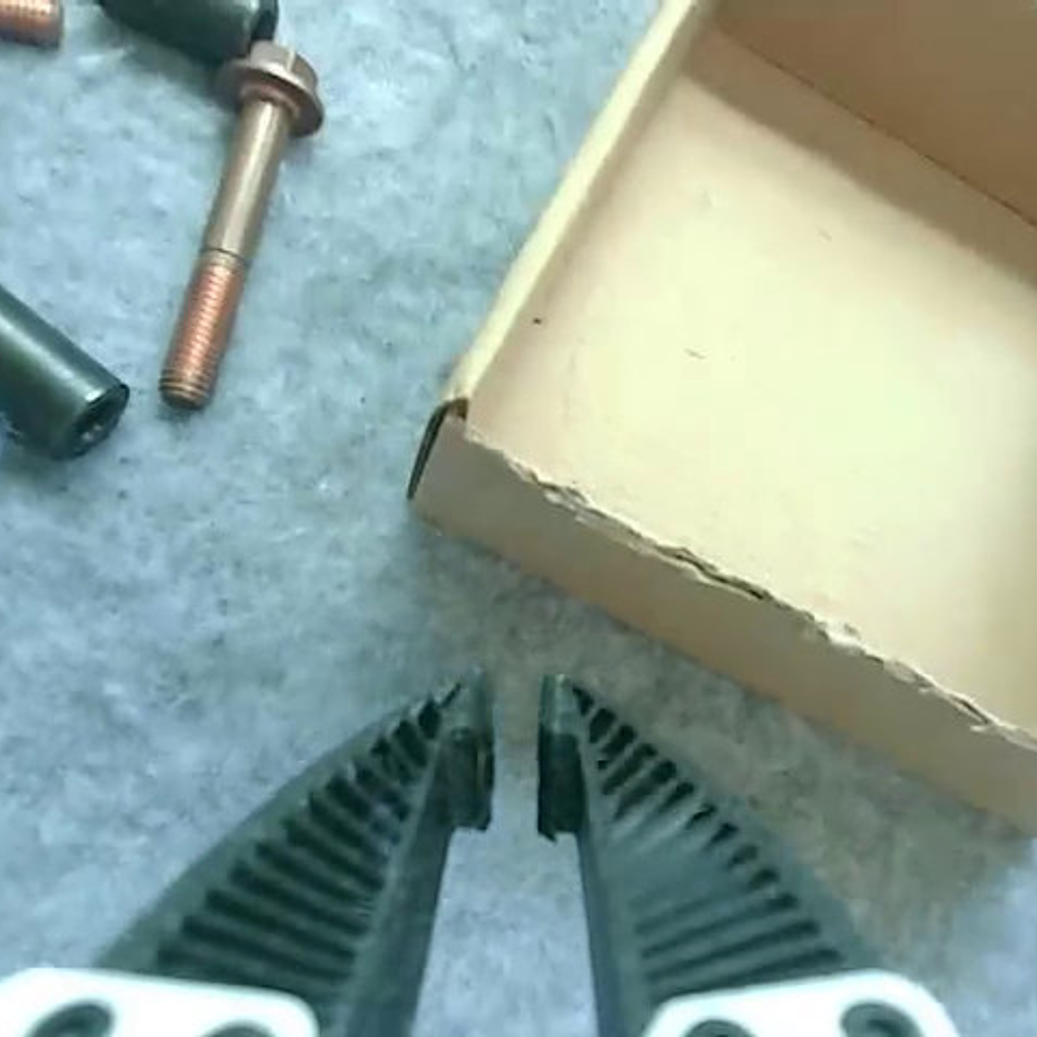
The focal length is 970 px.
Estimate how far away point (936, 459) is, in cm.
22.9
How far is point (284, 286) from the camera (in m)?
0.197
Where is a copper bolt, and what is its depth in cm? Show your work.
Location: (271, 81)
Edge pixels: (215, 381), (281, 46)
Apparent size = sqrt((281 - 215)^2 + (381 - 46)^2) = 341 px
Real size ≈ 6.9 cm
Distance = focal length * real size / apparent size = 970 * 6.9 / 341 = 19.6 cm
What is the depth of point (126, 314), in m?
0.187
